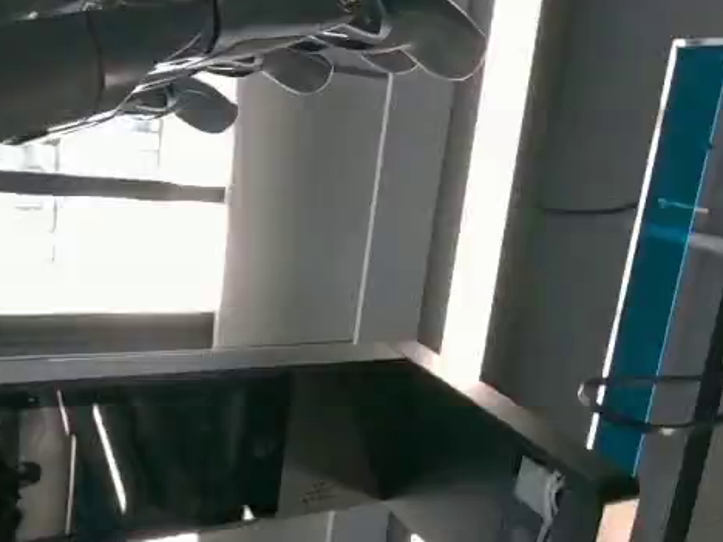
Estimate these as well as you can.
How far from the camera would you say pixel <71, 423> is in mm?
Approx. 457 mm.
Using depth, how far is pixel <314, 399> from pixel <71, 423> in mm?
Approx. 188 mm.
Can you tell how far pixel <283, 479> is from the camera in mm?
Approx. 548 mm.
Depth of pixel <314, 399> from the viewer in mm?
Approx. 547 mm.
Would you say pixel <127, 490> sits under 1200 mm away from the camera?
Yes.
